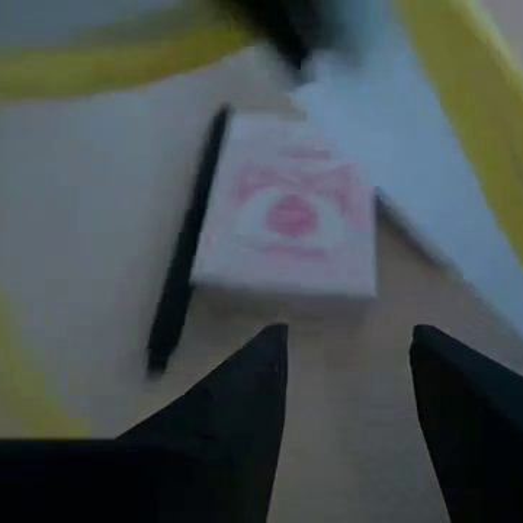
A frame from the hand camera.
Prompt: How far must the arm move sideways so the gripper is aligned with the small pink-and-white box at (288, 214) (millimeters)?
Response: 17 mm left.

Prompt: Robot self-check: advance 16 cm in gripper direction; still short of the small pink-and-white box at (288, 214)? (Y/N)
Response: N.

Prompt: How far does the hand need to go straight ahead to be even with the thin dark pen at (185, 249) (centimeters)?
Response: 9.9 cm.

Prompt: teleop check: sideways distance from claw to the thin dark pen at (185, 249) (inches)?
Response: 2.4 in left.

